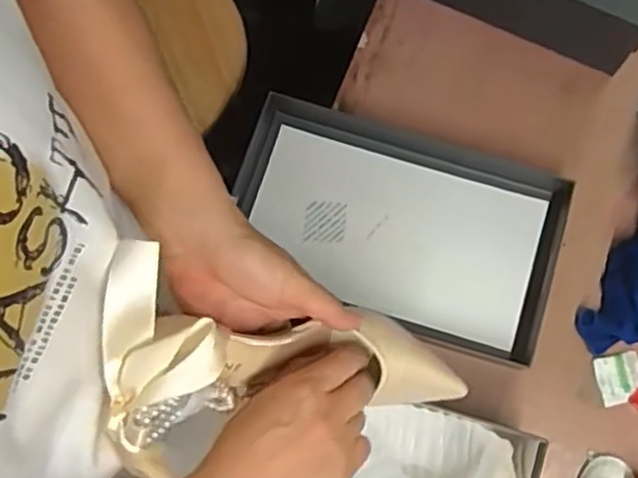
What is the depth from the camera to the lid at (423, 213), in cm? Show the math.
Opposite edges: (236, 182), (553, 277)
Real span parallel to the image plane: about 31.6 cm
Span in pixels = sqrt((553 - 236)^2 + (277 - 182)^2) = 331 px
Focal length: about 680 px
Depth = focal length * real span / span in pixels = 680 * 31.6 / 331 = 64.9 cm
